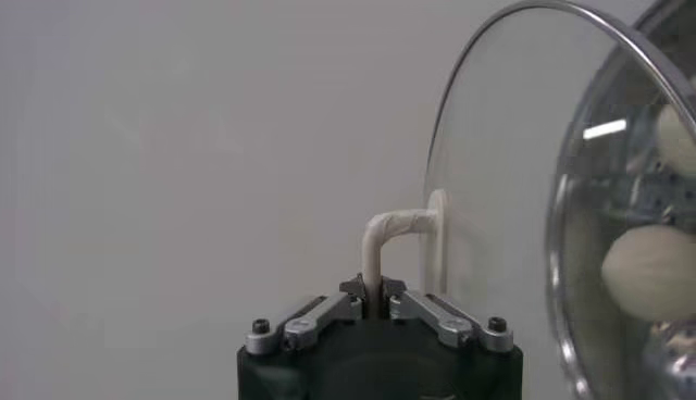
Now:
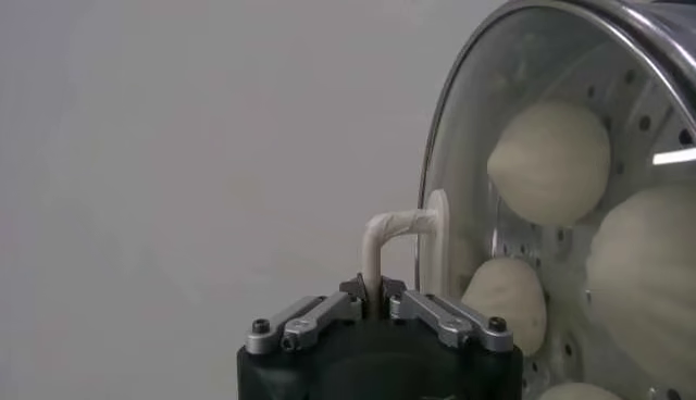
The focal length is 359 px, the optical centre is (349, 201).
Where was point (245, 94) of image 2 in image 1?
[372, 79]
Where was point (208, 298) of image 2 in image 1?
[322, 260]
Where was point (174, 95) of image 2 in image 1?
[311, 77]
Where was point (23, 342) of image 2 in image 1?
[167, 278]
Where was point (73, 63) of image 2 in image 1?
[232, 46]
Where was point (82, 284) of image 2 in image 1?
[217, 234]
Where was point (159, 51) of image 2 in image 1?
[302, 39]
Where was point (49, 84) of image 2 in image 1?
[211, 62]
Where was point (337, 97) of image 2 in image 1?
[456, 88]
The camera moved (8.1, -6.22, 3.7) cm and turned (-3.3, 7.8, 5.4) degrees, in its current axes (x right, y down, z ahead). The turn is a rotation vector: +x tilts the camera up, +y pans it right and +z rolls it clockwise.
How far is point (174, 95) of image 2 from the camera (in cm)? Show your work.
Match in image 1: (311, 77)
Lens distortion: small
Without the rotation = (311, 77) rotated by (3.3, -7.8, -5.4) degrees = (246, 56)
Parallax in x = 246 - 174 = 72 px
Pixels from centre = 246 - 349 = -103 px
Depth = (focal length * move right - pixels from centre * move ahead) / parallax = (359 * 8.1 - (-103) * 3.7) / 72 = (2907.9 - (-381.1)) / 72 = 3289 / 72 = 45.7 cm
